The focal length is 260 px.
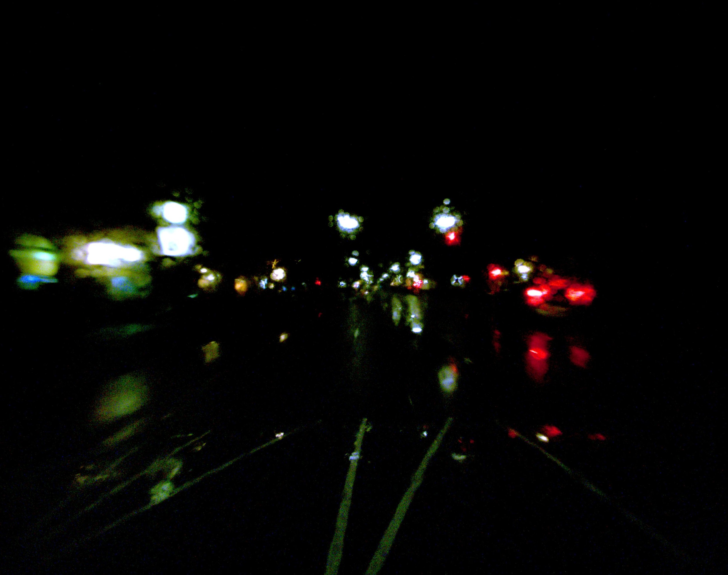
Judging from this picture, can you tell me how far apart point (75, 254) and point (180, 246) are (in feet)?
14.7

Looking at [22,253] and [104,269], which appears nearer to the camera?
[22,253]

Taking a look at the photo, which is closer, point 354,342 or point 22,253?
point 354,342

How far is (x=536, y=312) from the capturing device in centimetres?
987

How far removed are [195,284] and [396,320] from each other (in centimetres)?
1406

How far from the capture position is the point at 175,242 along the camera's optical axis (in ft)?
33.2

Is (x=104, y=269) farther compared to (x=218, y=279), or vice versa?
(x=218, y=279)

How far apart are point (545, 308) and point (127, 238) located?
18386 mm

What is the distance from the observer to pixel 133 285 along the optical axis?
1446 cm

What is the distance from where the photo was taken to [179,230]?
10.2m

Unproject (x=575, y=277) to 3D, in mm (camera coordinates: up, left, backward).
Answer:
(1117, -18204, -22099)

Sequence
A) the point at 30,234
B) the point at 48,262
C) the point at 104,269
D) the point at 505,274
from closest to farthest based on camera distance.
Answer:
the point at 30,234 → the point at 104,269 → the point at 48,262 → the point at 505,274

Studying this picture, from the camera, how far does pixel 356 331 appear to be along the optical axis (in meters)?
10.1

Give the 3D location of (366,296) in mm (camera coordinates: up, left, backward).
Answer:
(-906, -156, -36861)

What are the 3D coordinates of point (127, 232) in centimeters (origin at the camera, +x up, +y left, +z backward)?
(265, 1101, -1183)

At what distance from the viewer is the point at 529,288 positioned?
10414mm

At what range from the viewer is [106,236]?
11.5 meters

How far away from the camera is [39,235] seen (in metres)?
9.41

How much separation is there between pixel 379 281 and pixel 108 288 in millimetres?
28693

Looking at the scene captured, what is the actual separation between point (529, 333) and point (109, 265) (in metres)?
17.2

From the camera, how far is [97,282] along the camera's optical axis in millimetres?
11156

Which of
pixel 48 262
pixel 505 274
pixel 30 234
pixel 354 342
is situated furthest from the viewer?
pixel 505 274

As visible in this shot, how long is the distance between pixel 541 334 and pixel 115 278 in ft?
68.4
